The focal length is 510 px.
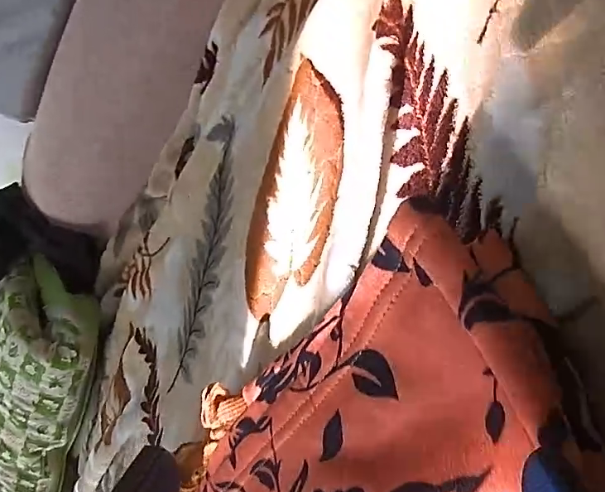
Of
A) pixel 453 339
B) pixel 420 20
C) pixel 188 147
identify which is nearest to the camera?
pixel 453 339

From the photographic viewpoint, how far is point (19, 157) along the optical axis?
33.34 inches

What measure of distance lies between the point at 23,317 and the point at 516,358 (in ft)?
2.193

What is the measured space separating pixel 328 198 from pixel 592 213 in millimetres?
168

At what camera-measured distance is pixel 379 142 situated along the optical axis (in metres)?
0.259

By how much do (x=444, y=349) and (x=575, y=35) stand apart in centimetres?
12.9

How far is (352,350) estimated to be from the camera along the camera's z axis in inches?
7.90

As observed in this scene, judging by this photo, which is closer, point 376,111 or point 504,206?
point 504,206

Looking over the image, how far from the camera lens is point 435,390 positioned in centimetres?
15.6

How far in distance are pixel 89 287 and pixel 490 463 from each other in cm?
64.7

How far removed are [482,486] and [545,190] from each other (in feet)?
0.334

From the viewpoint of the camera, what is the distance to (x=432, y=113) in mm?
228

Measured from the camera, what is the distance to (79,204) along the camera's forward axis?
0.617 meters

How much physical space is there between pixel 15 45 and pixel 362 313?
647 mm

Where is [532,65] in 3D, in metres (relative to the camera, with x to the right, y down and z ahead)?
(0.089, -0.075, 0.179)

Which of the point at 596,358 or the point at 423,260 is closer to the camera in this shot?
the point at 596,358

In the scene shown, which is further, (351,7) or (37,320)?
(37,320)

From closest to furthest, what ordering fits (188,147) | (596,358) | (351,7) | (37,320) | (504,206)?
(596,358) < (504,206) < (351,7) < (188,147) < (37,320)

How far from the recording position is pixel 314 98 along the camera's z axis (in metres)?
0.328

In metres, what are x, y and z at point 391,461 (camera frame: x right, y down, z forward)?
(0.030, 0.074, 0.162)

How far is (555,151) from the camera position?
16.2 centimetres

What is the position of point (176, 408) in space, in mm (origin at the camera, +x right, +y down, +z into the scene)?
(-111, 138, 415)

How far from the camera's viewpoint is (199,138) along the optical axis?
0.488 m
